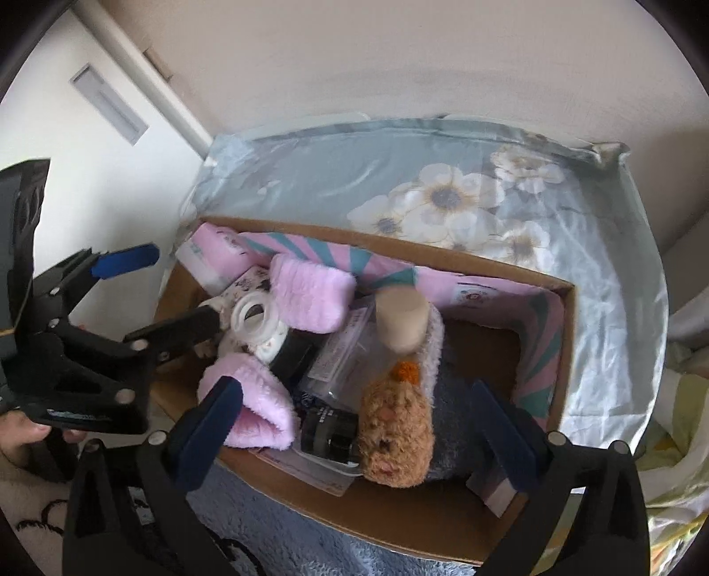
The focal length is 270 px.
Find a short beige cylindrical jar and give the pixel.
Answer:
(401, 319)

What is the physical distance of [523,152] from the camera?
259 mm

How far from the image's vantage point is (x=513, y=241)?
0.234m

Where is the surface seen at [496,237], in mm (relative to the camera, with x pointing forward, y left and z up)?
(240, -143, 56)

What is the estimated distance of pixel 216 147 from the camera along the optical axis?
0.386 m

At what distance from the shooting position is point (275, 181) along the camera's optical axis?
13.83 inches

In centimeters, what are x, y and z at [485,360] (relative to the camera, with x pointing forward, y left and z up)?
(21.0, -11.4, -5.7)

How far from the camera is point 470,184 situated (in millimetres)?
269

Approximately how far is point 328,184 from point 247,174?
15.8 cm

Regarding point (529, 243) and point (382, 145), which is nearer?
point (529, 243)

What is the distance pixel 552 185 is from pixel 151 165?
58.1 centimetres

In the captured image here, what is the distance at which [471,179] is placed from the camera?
270 millimetres

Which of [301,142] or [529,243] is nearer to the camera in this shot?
[529,243]

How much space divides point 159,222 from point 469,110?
502 mm

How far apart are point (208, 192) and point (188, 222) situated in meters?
0.060

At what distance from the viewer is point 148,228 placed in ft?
1.156

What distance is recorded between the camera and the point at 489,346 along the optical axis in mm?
214
